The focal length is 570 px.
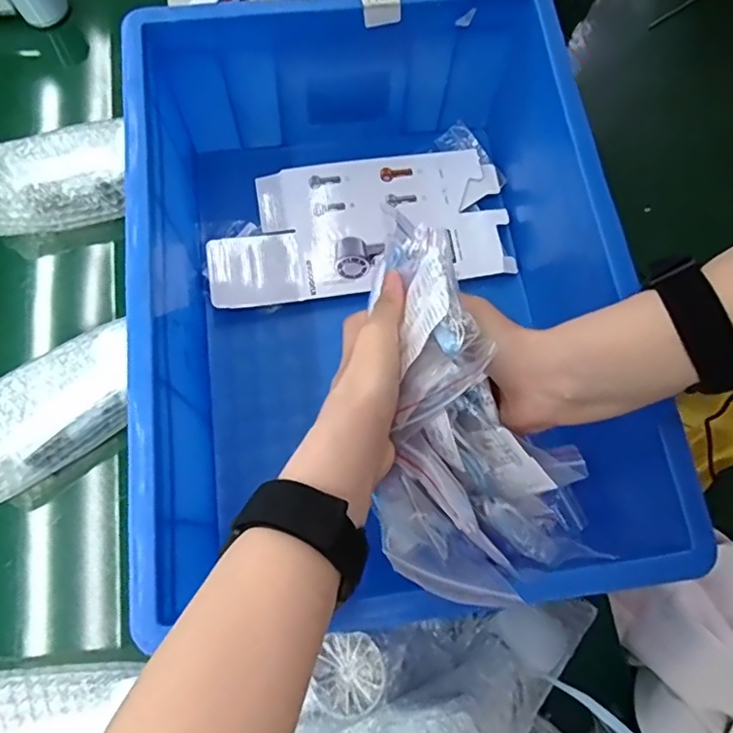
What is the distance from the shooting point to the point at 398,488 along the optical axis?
0.319 meters

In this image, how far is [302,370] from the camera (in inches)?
21.17

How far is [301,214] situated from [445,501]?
0.336 m

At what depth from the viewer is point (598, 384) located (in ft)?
0.932

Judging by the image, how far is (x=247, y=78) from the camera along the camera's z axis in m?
0.515

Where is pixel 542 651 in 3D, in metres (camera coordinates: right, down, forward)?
(0.127, 0.206, 0.413)

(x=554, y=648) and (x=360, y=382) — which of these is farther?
(x=554, y=648)

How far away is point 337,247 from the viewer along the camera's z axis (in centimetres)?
54.8

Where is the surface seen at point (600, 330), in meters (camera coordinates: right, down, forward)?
(0.116, -0.018, 0.282)

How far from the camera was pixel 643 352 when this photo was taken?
10.68 inches

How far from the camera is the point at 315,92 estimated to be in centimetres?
53.2

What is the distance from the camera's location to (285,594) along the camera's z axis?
0.221m

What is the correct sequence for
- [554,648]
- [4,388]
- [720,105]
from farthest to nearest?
[720,105] → [4,388] → [554,648]

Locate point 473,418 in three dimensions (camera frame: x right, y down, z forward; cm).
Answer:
(5.9, 2.9, 31.4)

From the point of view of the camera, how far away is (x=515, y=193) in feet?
1.884

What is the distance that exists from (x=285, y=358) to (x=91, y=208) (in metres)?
0.241

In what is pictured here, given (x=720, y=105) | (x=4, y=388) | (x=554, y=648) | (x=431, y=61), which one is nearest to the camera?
(x=554, y=648)

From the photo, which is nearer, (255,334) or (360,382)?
(360,382)

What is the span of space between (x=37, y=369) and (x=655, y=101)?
178.0cm

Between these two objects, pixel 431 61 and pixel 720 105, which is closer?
pixel 431 61

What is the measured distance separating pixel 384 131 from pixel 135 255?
322 mm

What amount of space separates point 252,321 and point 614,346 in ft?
1.118

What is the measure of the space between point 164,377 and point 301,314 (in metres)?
0.184
